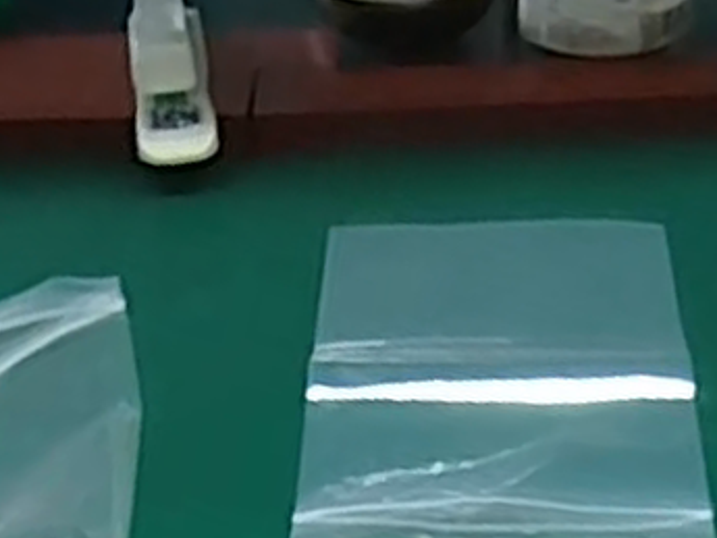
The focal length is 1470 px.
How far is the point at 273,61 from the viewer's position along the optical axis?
0.74 m

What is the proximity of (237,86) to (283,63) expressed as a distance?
3.9 cm

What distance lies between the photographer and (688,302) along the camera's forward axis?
61.4cm

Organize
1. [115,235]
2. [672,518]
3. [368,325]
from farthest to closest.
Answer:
1. [115,235]
2. [368,325]
3. [672,518]

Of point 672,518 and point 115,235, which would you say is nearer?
point 672,518

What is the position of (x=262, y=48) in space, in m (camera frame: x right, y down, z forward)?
(-0.048, -0.110, 0.747)

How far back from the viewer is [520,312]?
2.003 feet

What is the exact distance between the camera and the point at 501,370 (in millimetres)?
585

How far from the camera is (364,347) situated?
0.59 m

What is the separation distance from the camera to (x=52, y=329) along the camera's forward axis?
38.0cm

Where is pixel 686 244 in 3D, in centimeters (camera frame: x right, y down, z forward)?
(14.9, -1.1, 66.5)

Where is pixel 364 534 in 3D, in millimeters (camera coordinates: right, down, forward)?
(2, 93, 515)

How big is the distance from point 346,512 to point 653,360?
146 mm

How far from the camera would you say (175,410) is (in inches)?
28.58

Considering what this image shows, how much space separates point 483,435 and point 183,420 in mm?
216

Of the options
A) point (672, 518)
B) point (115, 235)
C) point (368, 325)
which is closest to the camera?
point (672, 518)

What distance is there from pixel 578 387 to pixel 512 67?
231 mm

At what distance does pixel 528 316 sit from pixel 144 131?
196 millimetres

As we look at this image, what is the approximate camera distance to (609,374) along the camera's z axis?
22.77 inches

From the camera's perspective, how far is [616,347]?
0.59 m

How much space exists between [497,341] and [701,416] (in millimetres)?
91

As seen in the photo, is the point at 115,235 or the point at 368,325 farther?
the point at 115,235
